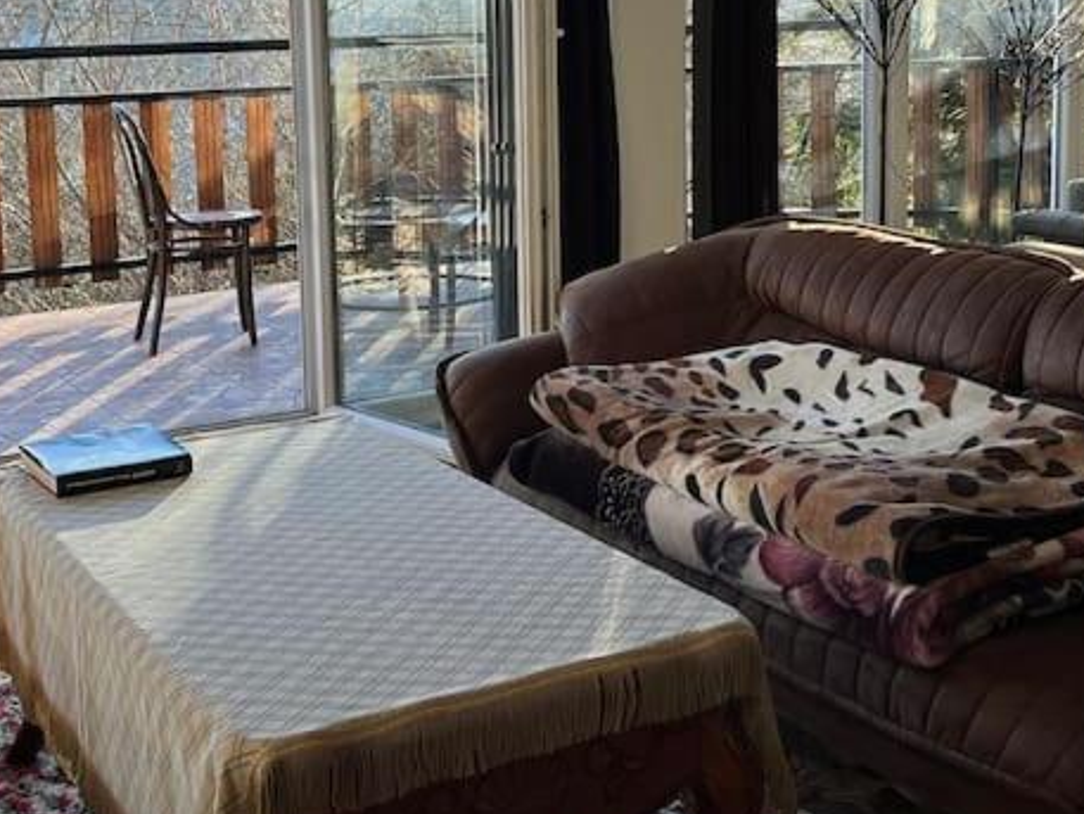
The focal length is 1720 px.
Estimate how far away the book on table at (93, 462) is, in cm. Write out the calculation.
Opposite edges: (28, 472), (186, 446)
Physical span ≈ 27.7 cm
Span in pixels = √((186 − 28)² + (472 − 446)²) = 160 px
Distance from the camera = focal length × physical span / span in pixels = 1720 × 27.7 / 160 = 297.8 cm
